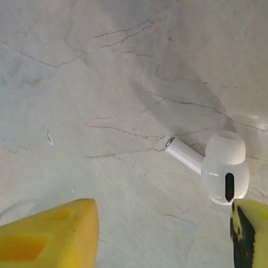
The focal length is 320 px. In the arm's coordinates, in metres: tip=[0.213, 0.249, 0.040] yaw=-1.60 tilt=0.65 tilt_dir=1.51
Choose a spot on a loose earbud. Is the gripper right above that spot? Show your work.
Loose earbud: pixel (220, 166)
Where the gripper would land: (201, 177)
Offset right in the picture ~ 0.007 m
Offset up in the picture ~ 0.007 m
Picture right, in the arm's axes = (cos(yaw), sin(yaw)) = (cos(-1.60), sin(-1.60)) = (-0.029, -1.000)
Picture up, in the arm's axes = (-sin(yaw), cos(yaw)) = (1.000, -0.029)
Move = offset right * picture right + offset up * picture up = 0.007 * (-0.029, -1.000) + 0.007 * (1.000, -0.029) = (0.007, -0.007) m
Goal = tip + move = (0.213, 0.249) + (0.007, -0.007) = (0.220, 0.242) m
Length of the move = sqrt(0.007**2 + (-0.007)**2) = 0.010 m
Lined up (within 0.02 m)? 0.010 < 0.02, so yes
